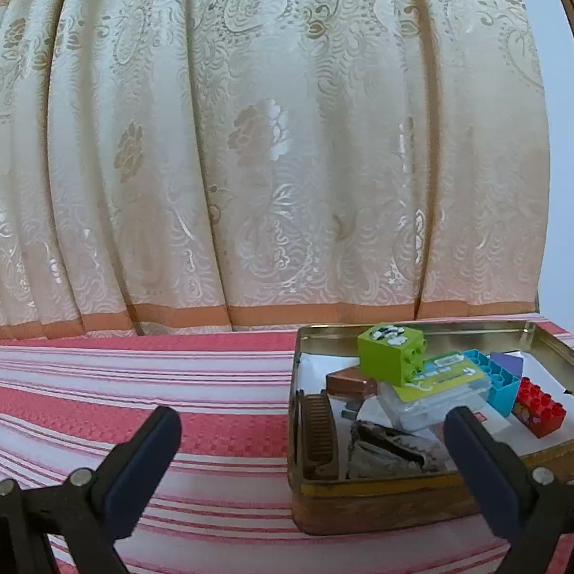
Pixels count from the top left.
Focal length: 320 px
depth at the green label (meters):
0.22
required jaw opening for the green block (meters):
0.05
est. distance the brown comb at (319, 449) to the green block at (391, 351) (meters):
0.08
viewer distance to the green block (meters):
0.21
